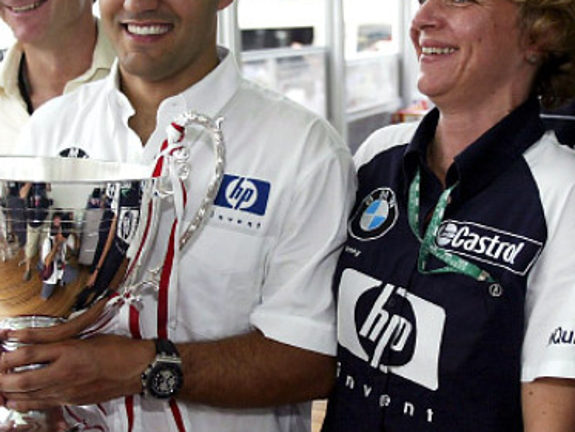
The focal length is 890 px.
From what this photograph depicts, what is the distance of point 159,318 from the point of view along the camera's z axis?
1.25m

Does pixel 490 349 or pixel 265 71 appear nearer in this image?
pixel 490 349

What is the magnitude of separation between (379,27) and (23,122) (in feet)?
18.7

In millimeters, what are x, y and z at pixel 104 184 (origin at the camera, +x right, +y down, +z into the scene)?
(-199, -34, 959)

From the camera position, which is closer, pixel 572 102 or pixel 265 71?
pixel 572 102

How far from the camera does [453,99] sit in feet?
4.34

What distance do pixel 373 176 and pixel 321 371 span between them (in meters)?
0.32

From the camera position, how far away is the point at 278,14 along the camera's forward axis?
5.38 meters

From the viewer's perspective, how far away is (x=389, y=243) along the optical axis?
1313 millimetres

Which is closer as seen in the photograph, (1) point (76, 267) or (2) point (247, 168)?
(1) point (76, 267)

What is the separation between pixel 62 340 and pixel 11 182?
24cm

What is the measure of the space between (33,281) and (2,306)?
0.06 meters

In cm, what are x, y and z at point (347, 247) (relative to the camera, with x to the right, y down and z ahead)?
(9, 5, 137)

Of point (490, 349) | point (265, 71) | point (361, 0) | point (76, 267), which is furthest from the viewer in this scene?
point (361, 0)

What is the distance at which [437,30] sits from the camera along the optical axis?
4.28 feet

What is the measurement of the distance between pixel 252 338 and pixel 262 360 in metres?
0.04

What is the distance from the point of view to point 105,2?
137 cm

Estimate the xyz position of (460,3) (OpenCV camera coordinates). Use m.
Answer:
(0.25, -0.31, 1.31)

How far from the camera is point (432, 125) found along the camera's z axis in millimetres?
1391

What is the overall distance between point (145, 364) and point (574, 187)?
0.63m

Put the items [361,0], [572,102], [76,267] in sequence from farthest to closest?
[361,0]
[572,102]
[76,267]

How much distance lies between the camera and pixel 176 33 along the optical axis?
1.36 meters

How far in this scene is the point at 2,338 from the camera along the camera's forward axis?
1.05m
